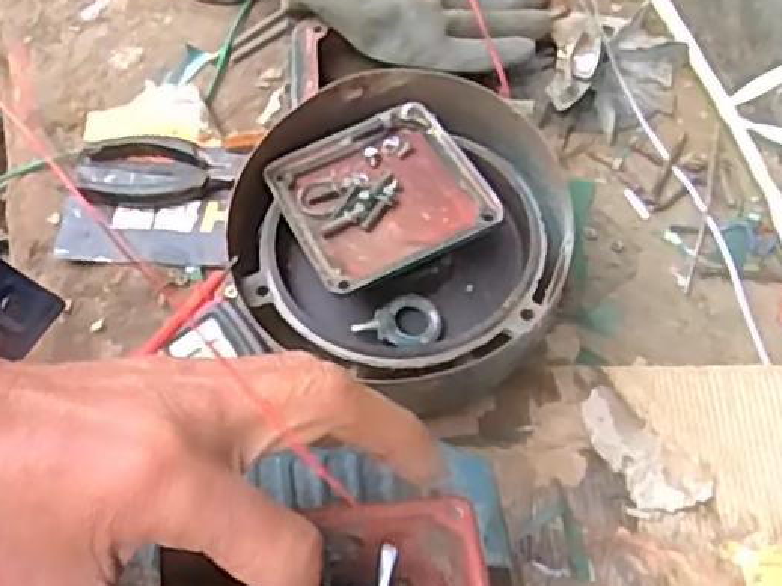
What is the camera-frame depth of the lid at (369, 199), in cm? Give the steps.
Opposite edges: (295, 240), (467, 154)
True span parallel to the image plane ~ 11.3 cm
Apparent span = sqrt((467 - 295)**2 + (240 - 154)**2) = 192 px
Focal length ~ 900 px
Distance from the camera = focal length * true span / apparent span = 900 * 11.3 / 192 = 53.0 cm
